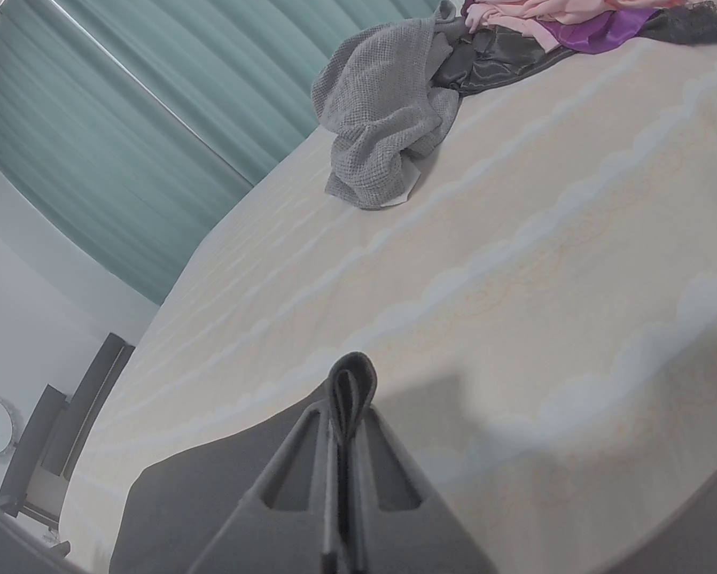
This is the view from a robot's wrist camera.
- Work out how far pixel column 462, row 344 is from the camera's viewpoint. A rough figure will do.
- approx. 12cm
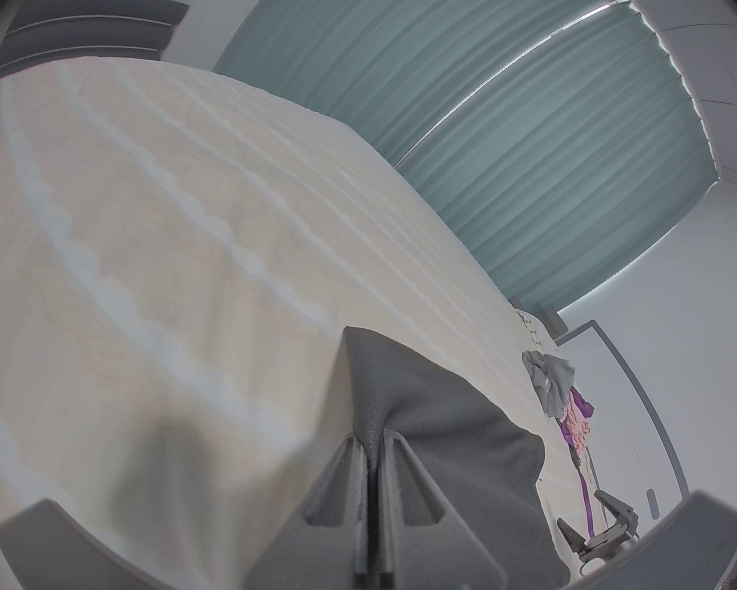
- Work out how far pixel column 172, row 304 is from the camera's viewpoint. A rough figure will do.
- approx. 9cm
